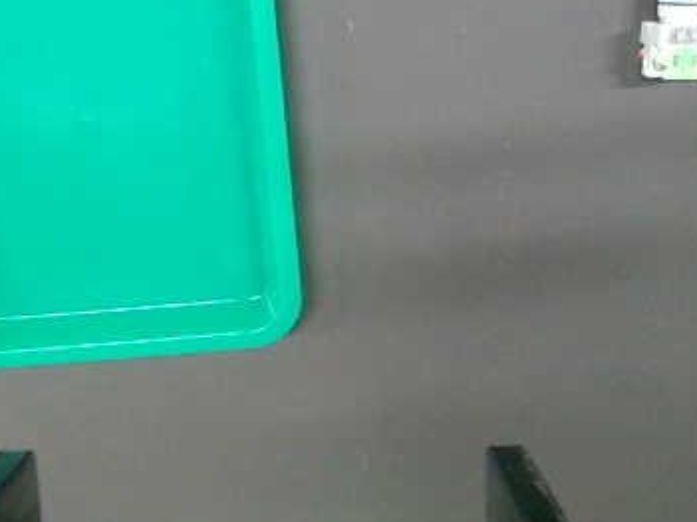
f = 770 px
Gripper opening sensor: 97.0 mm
What distance is the green tray located at column 60, row 92 from the camera at (mm)? Digits only.
Answer:
489
quick q: the spot at column 138, row 98 under 270 mm from the cam? True or false?
Answer:
false
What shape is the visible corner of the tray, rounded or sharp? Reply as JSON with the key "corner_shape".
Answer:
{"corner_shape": "rounded"}
Relative to the camera, is the spot at column 340, row 491 nearer than the spot at column 622, row 52? True or false?
Answer:
false
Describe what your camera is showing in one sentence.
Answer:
A green tray lies on a plain grey surface, with a small white and light-green object partly in view at the top right and two dark gripper fingers at the bottom edge.
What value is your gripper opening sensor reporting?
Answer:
97.0 mm
